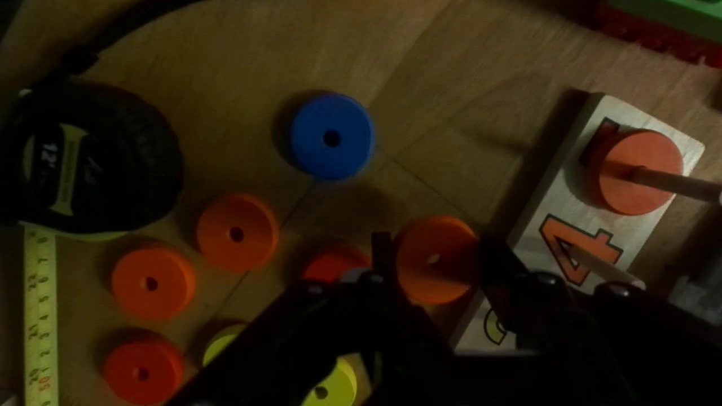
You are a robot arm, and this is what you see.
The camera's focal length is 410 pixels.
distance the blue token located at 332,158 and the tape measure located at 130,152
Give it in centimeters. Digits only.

8.0

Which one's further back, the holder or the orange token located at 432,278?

holder

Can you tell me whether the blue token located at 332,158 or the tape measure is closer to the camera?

tape measure

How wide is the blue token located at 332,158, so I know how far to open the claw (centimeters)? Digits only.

3.9

